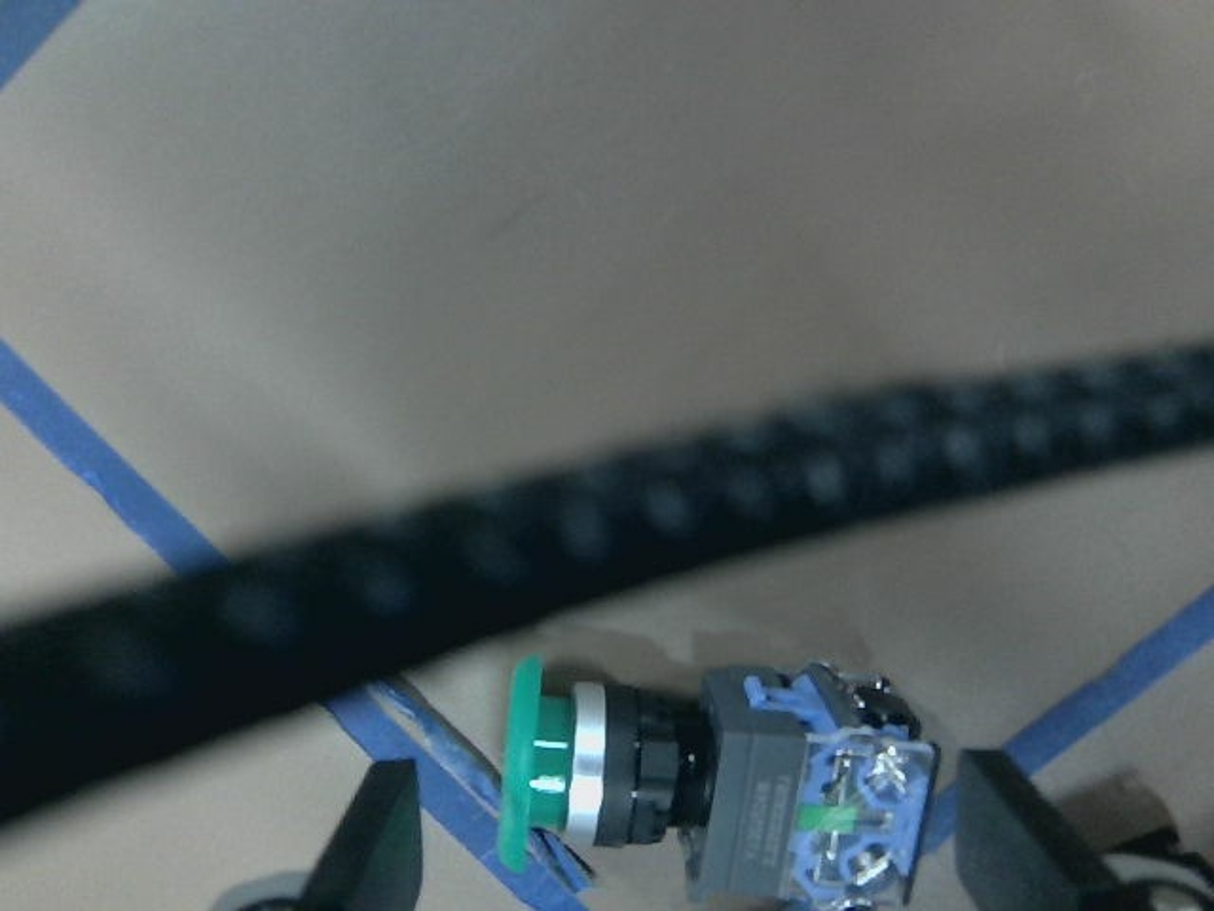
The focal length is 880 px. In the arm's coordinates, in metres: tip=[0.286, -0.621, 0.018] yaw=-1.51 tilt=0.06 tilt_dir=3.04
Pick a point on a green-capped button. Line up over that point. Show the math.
Green-capped button: at (710, 799)
Where the gripper would land: (679, 767)
Offset right in the picture ≈ 0.006 m
Offset up in the picture ≈ -0.005 m
Picture right, in the arm's axes = (cos(yaw), sin(yaw)) = (cos(-1.51), sin(-1.51)) = (0.061, -0.998)
Picture up, in the arm's axes = (-sin(yaw), cos(yaw)) = (0.998, 0.061)
Move = offset right * picture right + offset up * picture up = 0.006 * (0.061, -0.998) + (-0.005) * (0.998, 0.061) = (-0.005, -0.006) m
Goal = tip + move = (0.286, -0.621) + (-0.005, -0.006) = (0.281, -0.627) m
Length of the move = sqrt((-0.005)^2 + (-0.006)^2) = 0.008 m
Lined up to begin with (within 0.02 m)? 0.008 < 0.02, so yes
